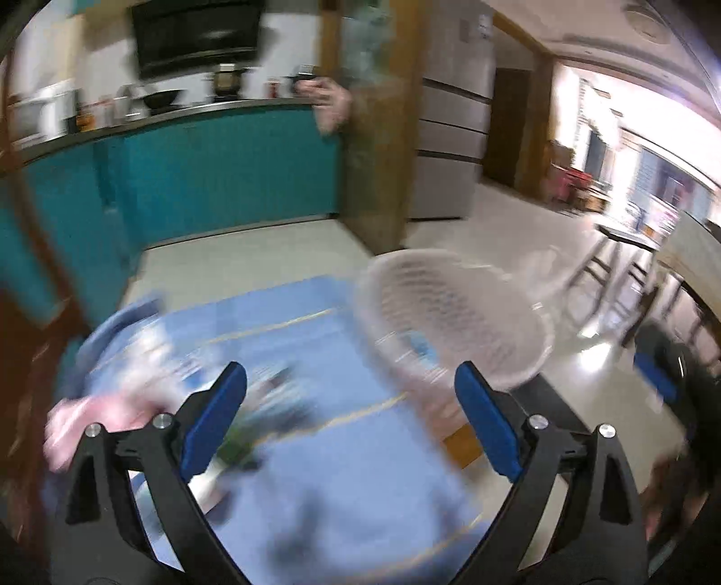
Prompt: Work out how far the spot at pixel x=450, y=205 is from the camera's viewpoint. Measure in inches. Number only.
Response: 75

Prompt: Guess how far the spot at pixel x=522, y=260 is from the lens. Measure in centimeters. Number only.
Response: 157

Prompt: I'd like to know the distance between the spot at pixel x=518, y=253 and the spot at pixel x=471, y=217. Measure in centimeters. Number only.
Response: 60

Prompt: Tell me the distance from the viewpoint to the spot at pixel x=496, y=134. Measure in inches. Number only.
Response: 132

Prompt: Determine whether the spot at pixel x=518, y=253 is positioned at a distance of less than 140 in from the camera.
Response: yes

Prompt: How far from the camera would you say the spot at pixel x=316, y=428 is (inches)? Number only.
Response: 9

